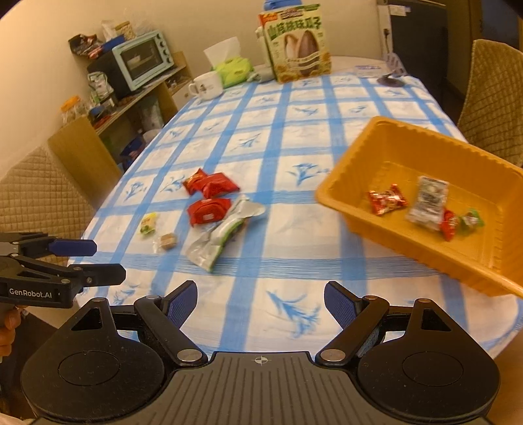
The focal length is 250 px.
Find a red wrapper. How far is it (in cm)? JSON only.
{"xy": [204, 211], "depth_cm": 34.0}
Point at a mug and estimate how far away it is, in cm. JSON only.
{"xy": [206, 87], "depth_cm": 69.3}
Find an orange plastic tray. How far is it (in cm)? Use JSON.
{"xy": [391, 151], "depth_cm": 33.3}
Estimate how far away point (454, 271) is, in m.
0.19
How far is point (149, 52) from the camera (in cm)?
110.3
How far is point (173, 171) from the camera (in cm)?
48.1
